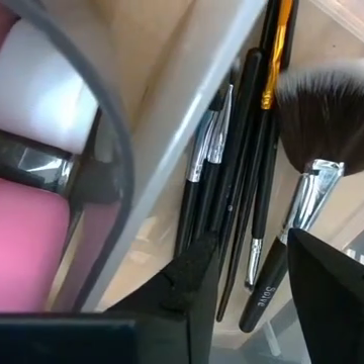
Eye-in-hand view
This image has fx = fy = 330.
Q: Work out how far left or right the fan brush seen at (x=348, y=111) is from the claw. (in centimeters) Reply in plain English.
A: 3.4 cm to the right or so.
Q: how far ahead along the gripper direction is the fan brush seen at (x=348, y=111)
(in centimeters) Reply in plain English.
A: Roughly 2.1 cm.
